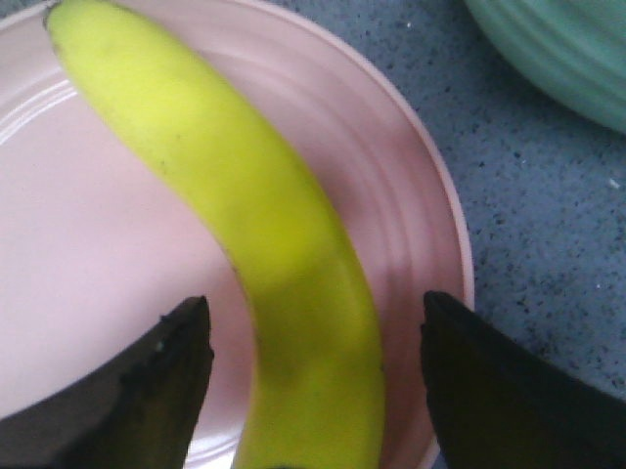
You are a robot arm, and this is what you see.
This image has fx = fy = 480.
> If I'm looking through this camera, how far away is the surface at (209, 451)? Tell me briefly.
150 mm.
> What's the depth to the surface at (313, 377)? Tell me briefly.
130 mm or so.
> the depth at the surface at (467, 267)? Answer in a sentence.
That's 146 mm.
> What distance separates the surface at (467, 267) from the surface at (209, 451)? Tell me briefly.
Roughly 97 mm.
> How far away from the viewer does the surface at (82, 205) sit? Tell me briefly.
Roughly 169 mm.
